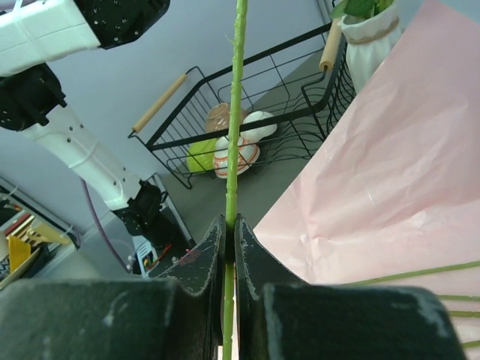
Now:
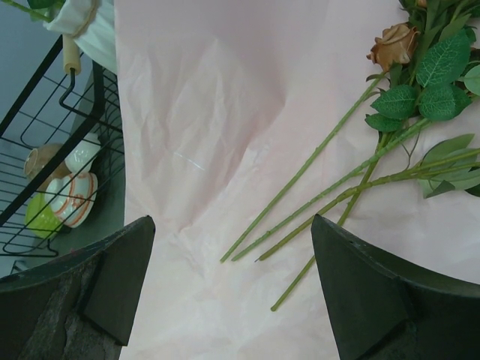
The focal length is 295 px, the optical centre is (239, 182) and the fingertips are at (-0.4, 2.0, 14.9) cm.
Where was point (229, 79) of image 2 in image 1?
[452, 143]
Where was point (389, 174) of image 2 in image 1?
out of view
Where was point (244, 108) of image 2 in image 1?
[447, 175]
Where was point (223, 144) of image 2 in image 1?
[406, 193]
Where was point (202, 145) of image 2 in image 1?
[387, 183]
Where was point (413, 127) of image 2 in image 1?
out of view
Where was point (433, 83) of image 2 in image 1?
out of view
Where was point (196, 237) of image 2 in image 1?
[325, 251]
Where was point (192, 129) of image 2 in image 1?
[388, 164]
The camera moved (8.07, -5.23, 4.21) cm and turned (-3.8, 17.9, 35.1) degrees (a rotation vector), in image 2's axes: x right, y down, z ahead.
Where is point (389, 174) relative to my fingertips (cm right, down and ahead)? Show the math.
Same point in image 1: out of view, so can't triangulate
Depth by eye ≈ 29.6 cm
Right of the camera = (x − centre x) × depth ÷ focal length = (389 − 239) × 29.6 ÷ 295 = 15.1 cm
Down from the camera = (y − centre y) × depth ÷ focal length = (174 − 182) × 29.6 ÷ 295 = -0.8 cm
Offset = (right, down, depth) − fingertips = (15.1, -0.8, 29.6) − (-0.4, 2.0, 14.9) = (15.5, -2.8, 14.7) cm
Between the fingers? no
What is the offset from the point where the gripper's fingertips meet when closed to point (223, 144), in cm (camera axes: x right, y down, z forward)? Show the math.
Same point in image 1: (406, 193)
Lens distortion: small
Corrected for the turn = (406, 193) rotated by (3.8, -17.9, -35.1) degrees = (279, 112)
Shift in x = 279 − 223 = 56 px
Pixels from centre = 279 − 239 = 40 px
Depth = (focal length × move right − pixels from centre × move ahead) ÷ shift = (295 × 8.07 − 40 × 4.21) ÷ 56 = (2380.65 − 168.4) ÷ 56 = 2212.25 ÷ 56 = 39.5 cm
Right of the camera = (x − centre x) × depth ÷ focal length = (223 − 239) × 39.5 ÷ 295 = -2.1 cm
Down from the camera = (y − centre y) × depth ÷ focal length = (144 − 182) × 39.5 ÷ 295 = -5.1 cm
Offset = (right, down, depth) − fingertips = (-2.1, -5.1, 39.5) − (-0.4, 2.0, 14.9) = (-1.7, -7.1, 24.6) cm
Between the fingers? no
